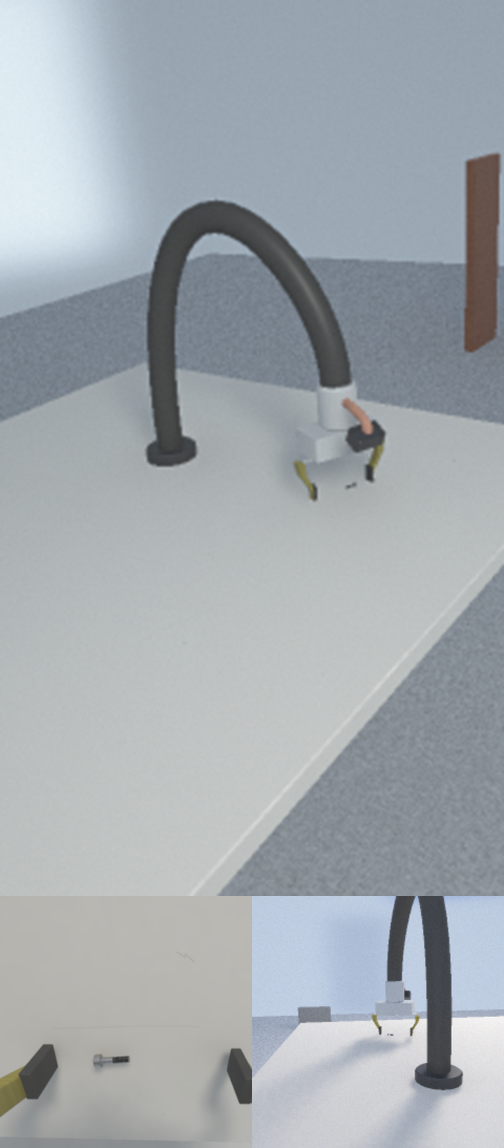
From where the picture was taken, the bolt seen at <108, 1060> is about 12.9 cm away.
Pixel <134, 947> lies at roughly 10.5 cm from the camera.
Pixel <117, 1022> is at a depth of 12.4 cm.
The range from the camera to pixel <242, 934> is 9.6 cm.
